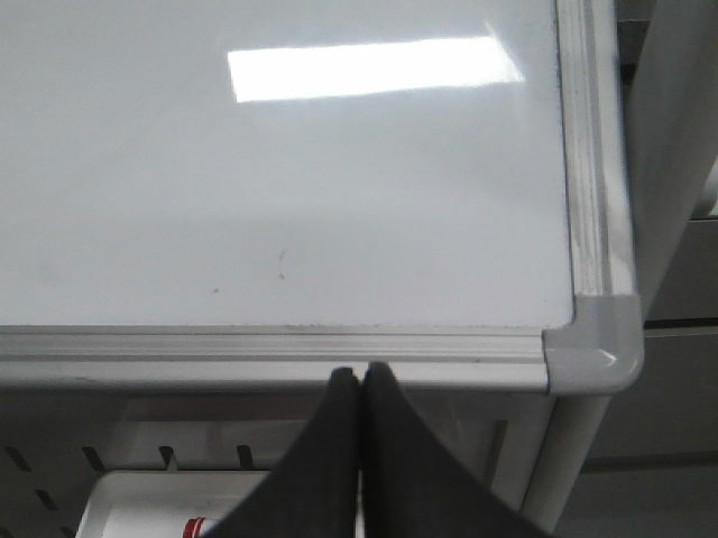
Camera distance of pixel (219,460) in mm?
Pixel (219,460) sits about 298 millimeters away.
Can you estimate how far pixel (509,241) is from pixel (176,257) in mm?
Around 115 millimeters, point to point.
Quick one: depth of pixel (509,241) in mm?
It's about 188 millimeters away.
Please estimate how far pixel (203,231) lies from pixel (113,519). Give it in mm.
I'd say 198 millimeters.
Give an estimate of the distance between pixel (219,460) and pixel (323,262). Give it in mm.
Best guess: 167 millimeters.
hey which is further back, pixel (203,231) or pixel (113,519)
Pixel (113,519) is the more distant one.
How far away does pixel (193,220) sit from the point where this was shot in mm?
192 millimeters.
